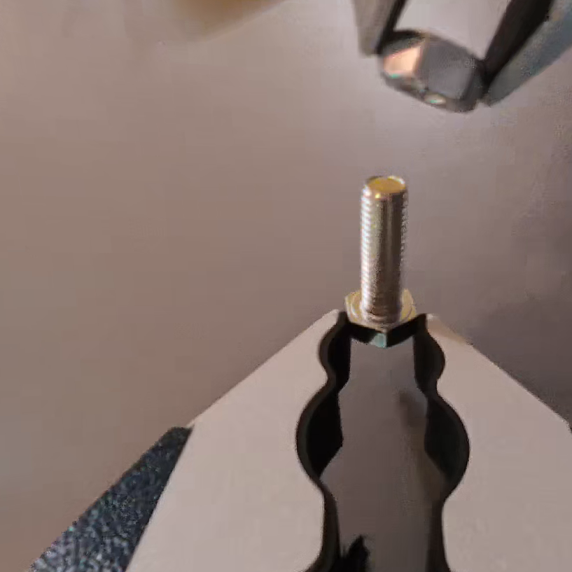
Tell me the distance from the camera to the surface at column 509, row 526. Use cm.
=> 6.9 cm
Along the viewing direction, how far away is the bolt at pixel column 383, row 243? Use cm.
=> 12.0 cm
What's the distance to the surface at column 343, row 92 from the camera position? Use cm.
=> 20.8 cm
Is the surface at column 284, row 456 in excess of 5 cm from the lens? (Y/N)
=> Y
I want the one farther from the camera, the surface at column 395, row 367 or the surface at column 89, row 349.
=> the surface at column 89, row 349
